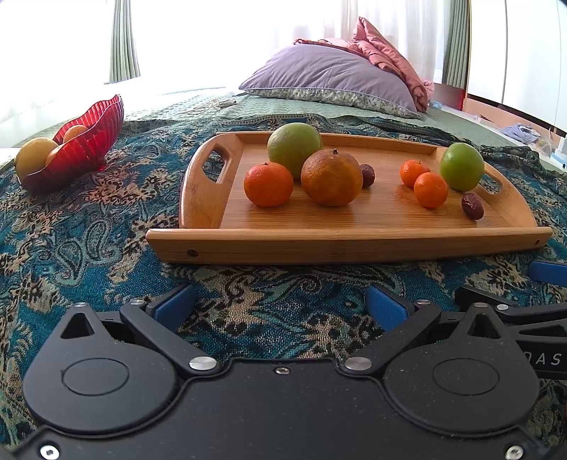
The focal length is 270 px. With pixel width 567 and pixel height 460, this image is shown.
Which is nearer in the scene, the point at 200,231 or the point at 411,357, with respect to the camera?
the point at 411,357

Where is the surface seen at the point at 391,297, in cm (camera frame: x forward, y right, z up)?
(10.8, 4.9, -3.3)

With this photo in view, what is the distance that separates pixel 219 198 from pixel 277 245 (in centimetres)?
8.9

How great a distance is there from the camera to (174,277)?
6.37 inches

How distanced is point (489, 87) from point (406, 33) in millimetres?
645

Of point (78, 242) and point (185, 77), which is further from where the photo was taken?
point (185, 77)

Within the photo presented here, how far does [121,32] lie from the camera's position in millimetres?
1064

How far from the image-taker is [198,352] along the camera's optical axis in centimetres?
6.5

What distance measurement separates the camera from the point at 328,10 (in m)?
1.218

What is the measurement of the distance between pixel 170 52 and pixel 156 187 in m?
1.627

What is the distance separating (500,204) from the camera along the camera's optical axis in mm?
237

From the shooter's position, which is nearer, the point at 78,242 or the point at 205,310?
the point at 205,310

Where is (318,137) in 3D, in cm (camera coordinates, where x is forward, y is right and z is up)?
(25.2, 3.6, 8.5)

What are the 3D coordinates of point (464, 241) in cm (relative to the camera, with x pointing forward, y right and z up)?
(16.7, 14.0, -1.4)

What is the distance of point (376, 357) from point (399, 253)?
4.85 inches

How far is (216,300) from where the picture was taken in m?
0.148

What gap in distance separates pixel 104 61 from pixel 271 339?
1814 millimetres

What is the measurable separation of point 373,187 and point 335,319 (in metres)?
0.173

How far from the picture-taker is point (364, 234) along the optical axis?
6.44 inches

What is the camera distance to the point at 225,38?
1341mm

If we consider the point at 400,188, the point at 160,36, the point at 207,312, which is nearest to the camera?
the point at 207,312

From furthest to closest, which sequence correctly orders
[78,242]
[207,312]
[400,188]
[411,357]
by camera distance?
[400,188] → [78,242] → [207,312] → [411,357]

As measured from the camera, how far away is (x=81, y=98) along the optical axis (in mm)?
1071
